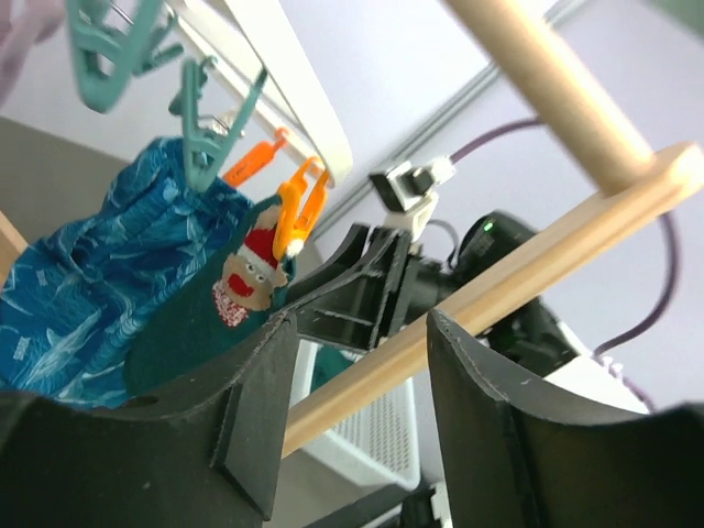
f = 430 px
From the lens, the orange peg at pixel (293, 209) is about 270 millimetres away.
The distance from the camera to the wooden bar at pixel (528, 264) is 226 millimetres.
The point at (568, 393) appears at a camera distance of 78 millimetres.
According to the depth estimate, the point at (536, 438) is 56 millimetres from the camera.
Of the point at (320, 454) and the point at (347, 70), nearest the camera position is the point at (320, 454).
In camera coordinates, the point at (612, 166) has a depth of 209 millimetres.
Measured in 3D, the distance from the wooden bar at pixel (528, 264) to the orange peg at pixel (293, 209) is 142 millimetres.
